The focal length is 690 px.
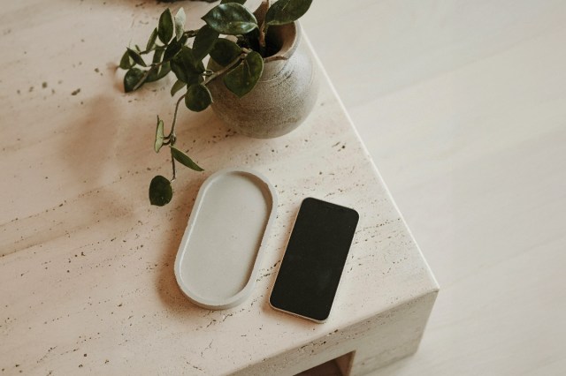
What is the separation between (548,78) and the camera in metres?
1.37

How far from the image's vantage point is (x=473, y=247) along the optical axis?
1232 mm

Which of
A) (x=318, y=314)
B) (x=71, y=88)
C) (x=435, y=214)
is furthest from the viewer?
(x=435, y=214)

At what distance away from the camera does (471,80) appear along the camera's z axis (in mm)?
1368

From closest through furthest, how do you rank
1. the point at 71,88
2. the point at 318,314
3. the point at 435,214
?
the point at 318,314, the point at 71,88, the point at 435,214

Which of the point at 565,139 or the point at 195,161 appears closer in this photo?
the point at 195,161

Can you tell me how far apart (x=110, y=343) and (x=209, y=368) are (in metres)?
0.13

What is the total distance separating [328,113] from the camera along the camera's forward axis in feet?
3.32

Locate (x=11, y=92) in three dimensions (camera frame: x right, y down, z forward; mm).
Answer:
(-422, -149, 1065)

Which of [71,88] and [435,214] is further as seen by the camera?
[435,214]

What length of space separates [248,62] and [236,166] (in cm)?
21

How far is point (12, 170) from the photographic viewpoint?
100 cm

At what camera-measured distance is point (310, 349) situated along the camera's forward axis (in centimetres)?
88

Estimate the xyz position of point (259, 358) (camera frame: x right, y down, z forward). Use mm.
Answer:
(-29, 213, 853)

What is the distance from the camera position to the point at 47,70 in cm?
108

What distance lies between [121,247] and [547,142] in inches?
32.8

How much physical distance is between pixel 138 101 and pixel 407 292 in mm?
489

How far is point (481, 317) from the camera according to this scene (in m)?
1.18

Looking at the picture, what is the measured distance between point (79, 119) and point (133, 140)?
10 cm

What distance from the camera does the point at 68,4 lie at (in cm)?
114

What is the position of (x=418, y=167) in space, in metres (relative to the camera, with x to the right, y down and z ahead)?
(0.26, -0.04, 1.30)

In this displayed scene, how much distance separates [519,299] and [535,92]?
16.9 inches

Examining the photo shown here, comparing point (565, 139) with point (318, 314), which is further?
point (565, 139)
